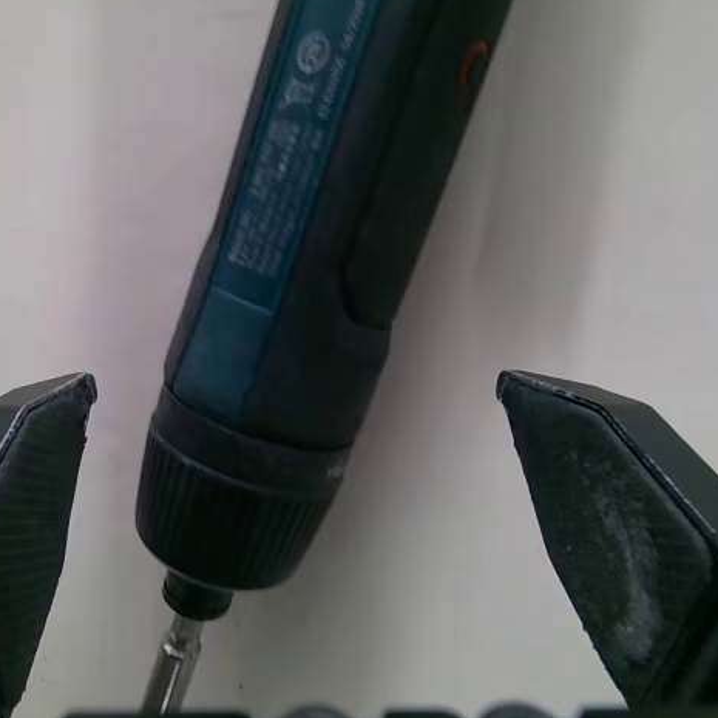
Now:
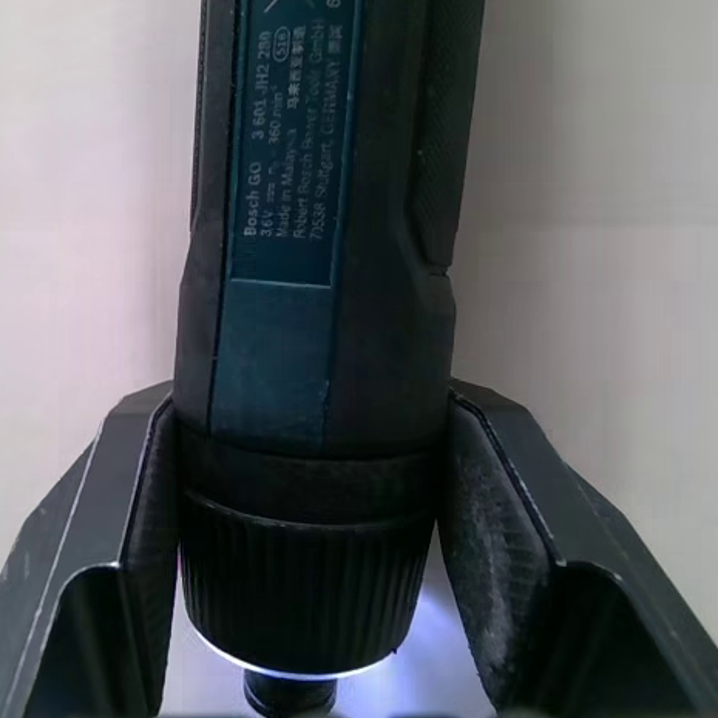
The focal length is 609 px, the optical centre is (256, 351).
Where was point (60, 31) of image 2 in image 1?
out of view
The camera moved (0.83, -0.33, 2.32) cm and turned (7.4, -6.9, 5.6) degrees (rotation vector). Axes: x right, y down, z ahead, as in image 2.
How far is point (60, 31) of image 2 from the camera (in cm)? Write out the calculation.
In image 1: out of view, so can't triangulate
Depth by eye ≈ 10.9 cm
